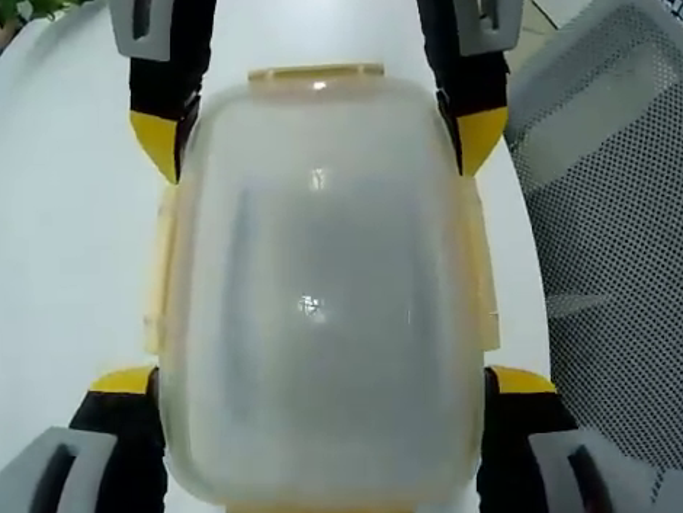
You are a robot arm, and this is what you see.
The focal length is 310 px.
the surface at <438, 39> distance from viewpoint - 9 centimetres.
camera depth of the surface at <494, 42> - 8 centimetres.
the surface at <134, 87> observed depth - 9 centimetres.
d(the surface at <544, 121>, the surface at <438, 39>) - 16 centimetres.
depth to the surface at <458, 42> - 8 centimetres.
